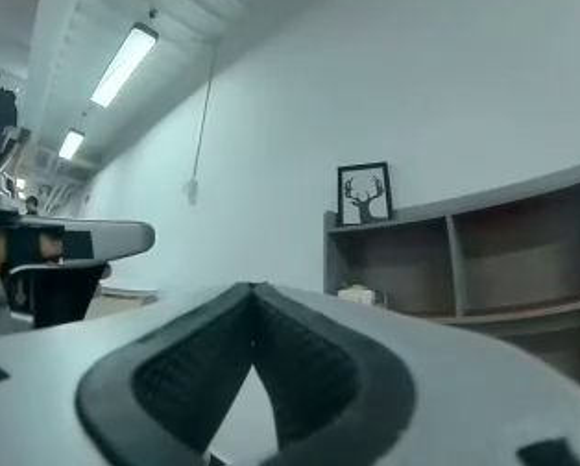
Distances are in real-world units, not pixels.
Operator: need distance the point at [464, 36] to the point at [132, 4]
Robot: They're about 2.17 m apart.
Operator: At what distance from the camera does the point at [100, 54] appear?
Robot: Somewhere near 1.85 m.
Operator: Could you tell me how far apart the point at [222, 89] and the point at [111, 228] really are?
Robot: ~1.70 m
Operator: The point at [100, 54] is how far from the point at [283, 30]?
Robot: Just about 1.92 m.
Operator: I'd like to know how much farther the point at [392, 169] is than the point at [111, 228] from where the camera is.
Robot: Something like 0.65 m.
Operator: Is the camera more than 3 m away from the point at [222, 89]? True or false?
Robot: false
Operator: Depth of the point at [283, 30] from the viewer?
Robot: Roughly 1.26 m from the viewpoint.
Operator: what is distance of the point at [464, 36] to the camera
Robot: Maybe 0.66 m.
